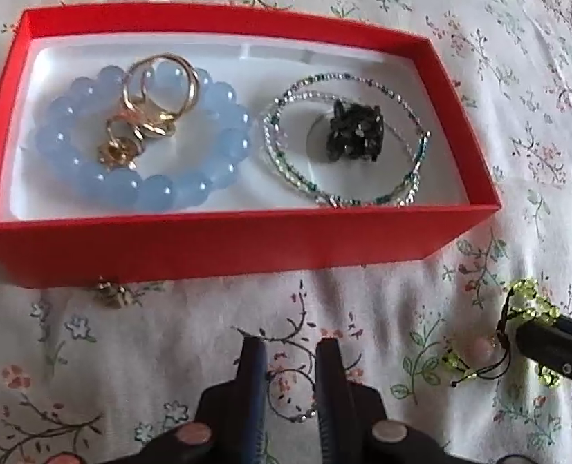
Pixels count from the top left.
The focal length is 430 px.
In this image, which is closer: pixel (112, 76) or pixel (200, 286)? pixel (112, 76)
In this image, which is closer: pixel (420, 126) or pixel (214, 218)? pixel (214, 218)
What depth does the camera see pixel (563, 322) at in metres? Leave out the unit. 0.171
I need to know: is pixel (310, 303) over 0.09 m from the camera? yes
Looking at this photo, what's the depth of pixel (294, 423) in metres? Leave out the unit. 0.151
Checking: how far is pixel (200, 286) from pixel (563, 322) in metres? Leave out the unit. 0.169
